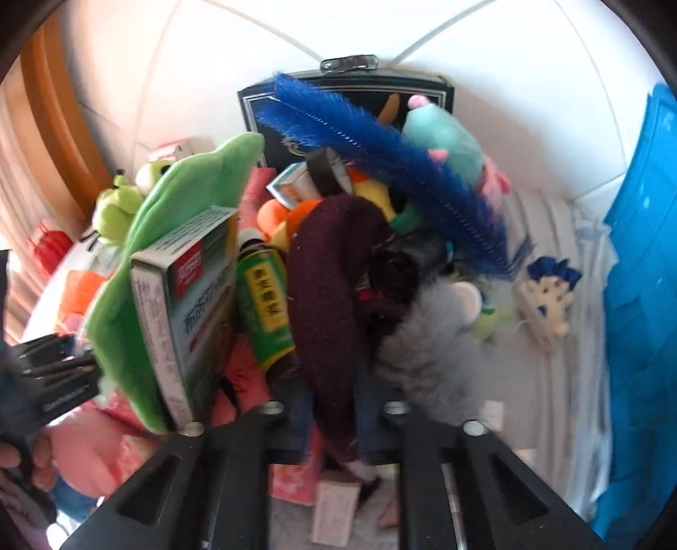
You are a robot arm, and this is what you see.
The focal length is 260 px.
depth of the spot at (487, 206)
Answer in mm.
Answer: 184
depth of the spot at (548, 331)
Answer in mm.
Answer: 188
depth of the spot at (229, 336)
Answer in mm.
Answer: 169
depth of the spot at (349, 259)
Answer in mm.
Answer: 132
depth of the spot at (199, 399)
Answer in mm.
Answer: 129
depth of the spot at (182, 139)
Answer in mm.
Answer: 457
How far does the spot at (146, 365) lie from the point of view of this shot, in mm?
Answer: 106
